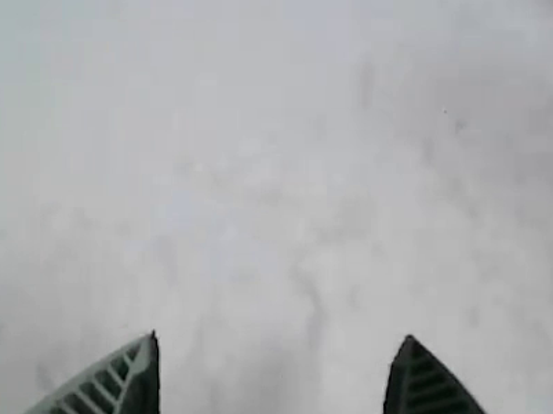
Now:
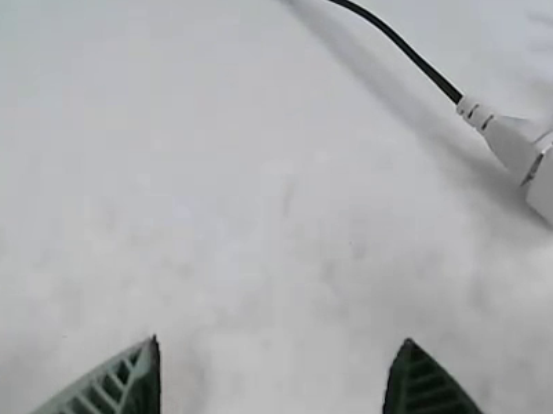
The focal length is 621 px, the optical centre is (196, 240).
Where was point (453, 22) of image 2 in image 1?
out of view
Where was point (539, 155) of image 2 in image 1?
out of view
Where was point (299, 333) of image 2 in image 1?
[411, 223]
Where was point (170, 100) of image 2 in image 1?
[214, 15]
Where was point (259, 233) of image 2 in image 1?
[342, 128]
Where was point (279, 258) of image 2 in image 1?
[369, 148]
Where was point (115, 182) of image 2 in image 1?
[177, 119]
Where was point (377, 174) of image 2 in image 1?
[464, 20]
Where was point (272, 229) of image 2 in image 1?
[355, 119]
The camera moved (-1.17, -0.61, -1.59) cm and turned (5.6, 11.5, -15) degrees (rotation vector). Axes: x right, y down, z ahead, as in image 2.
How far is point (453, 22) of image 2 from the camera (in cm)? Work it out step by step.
Match in image 1: out of view, so can't triangulate
Estimated depth ≈ 29.6 cm
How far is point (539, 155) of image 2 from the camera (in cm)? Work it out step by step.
Match in image 1: out of view, so can't triangulate
Estimated depth ≈ 21.6 cm
